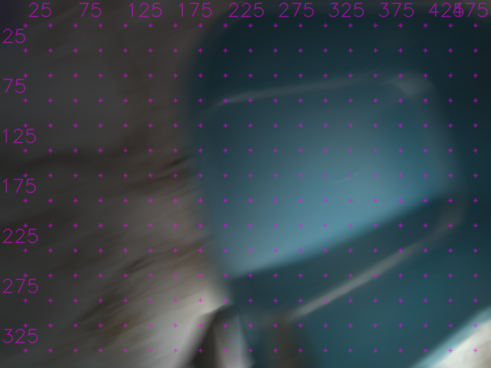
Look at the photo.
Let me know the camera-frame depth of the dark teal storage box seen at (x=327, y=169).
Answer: Approximately 19.1 centimeters
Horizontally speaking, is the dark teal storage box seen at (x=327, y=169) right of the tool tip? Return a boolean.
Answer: True
